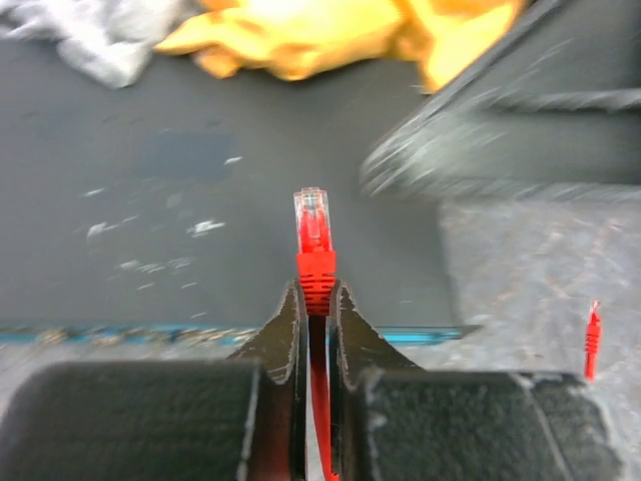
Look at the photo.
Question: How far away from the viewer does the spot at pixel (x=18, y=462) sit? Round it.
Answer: 0.03 m

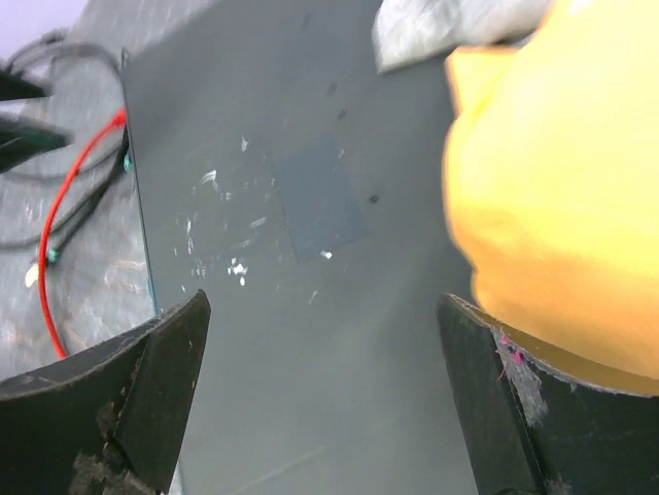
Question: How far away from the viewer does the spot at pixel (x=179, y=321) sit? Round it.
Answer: 0.12 m

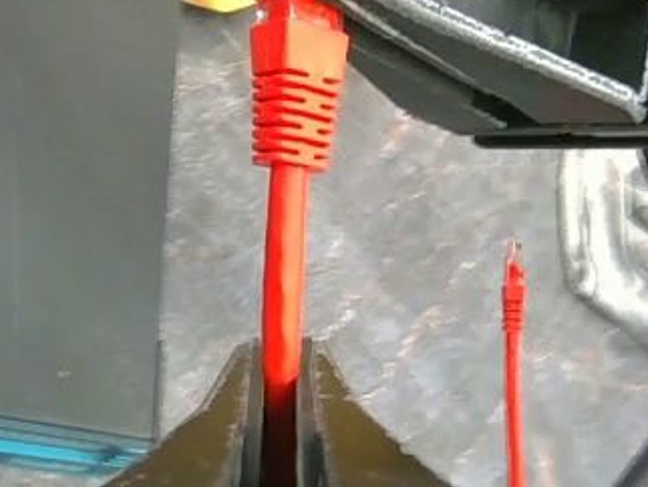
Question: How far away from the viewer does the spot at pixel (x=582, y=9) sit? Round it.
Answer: 0.16 m

